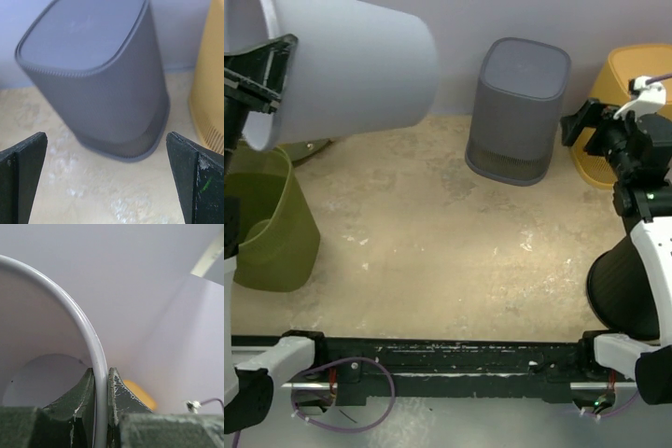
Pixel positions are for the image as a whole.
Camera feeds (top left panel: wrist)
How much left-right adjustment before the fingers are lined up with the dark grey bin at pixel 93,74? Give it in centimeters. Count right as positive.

-2

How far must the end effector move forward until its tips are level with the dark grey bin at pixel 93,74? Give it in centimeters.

12

